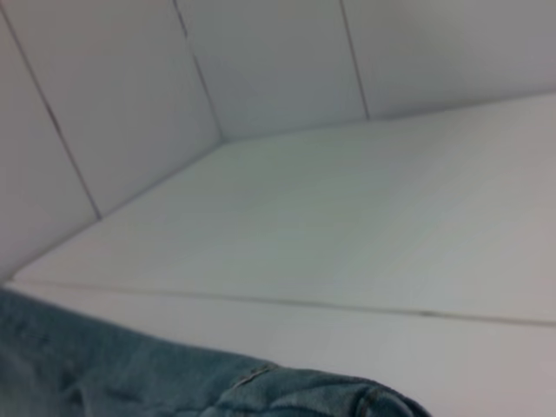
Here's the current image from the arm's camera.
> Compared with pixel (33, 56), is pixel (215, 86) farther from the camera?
Yes
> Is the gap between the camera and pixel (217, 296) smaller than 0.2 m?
No
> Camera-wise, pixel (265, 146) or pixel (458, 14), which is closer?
Pixel (458, 14)
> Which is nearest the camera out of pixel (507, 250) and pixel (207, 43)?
Pixel (507, 250)
